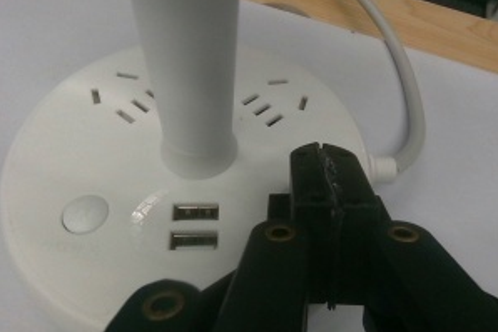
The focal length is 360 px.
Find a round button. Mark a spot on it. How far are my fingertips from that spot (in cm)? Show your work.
Where the fingertips would meet: at (311, 186), depth ≈ 11.2 cm
Round button: at (86, 212), depth ≈ 10.2 cm
Forward = object depth − fingertip depth = 10.2 − 11.2 = -1.0 cm
Right of the fingertips ≈ -6.4 cm
Down from the fingertips ≈ 0.7 cm
Total distance = √(forward² + right² + down²) = √((-1.0)² + (-6.4)² + 0.7²) = 6.5 cm
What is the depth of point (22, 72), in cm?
16.6
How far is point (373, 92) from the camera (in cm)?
19.1
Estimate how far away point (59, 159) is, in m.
0.110
